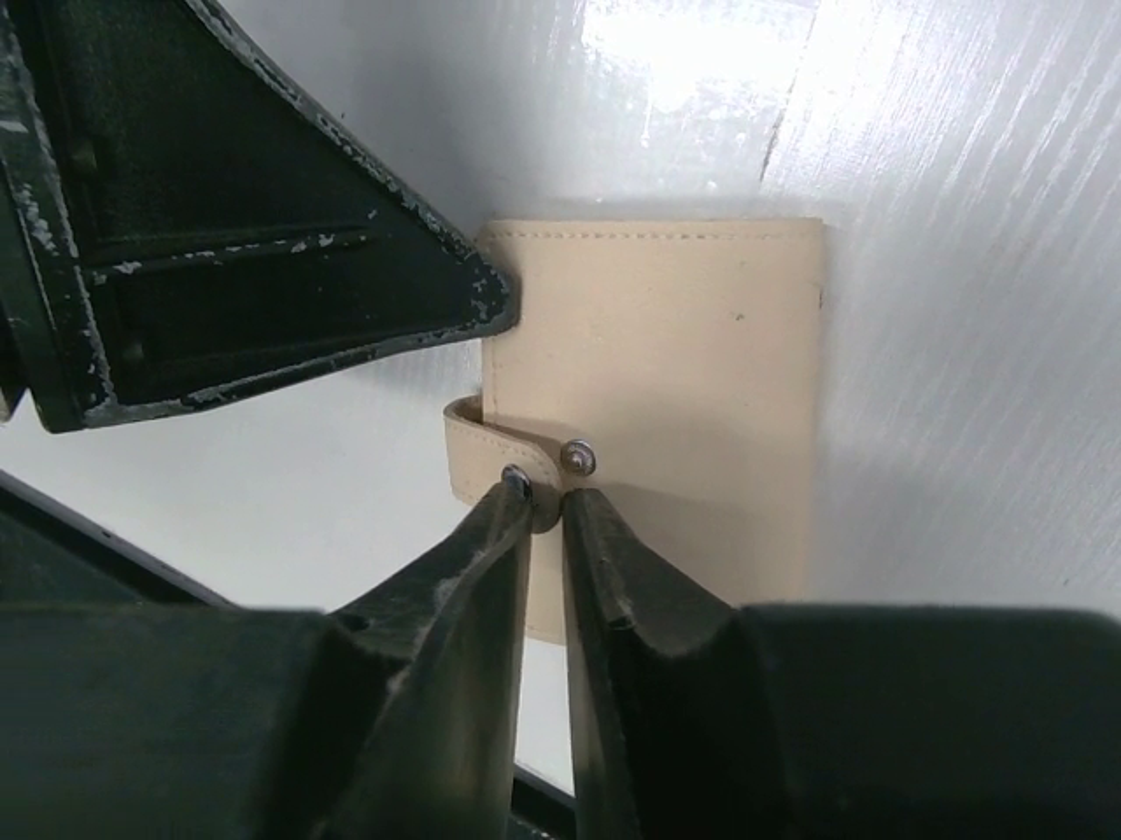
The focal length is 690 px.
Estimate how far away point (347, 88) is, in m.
0.173
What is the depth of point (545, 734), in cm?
21.1
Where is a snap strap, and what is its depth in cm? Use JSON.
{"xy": [482, 459], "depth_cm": 16.8}
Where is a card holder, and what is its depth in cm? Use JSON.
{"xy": [675, 368], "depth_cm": 14.7}
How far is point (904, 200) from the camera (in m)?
0.137
